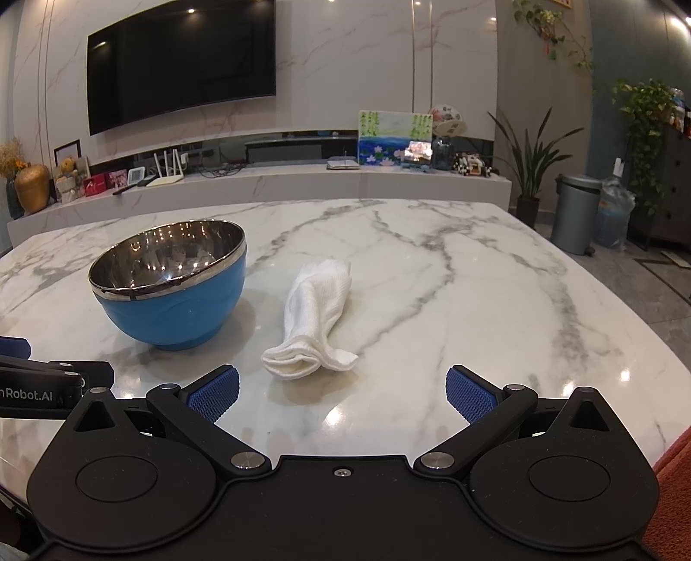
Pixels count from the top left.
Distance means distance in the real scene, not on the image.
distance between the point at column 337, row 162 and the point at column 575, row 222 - 1.34m
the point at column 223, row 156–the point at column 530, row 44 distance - 2.01m
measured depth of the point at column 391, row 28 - 1.31m
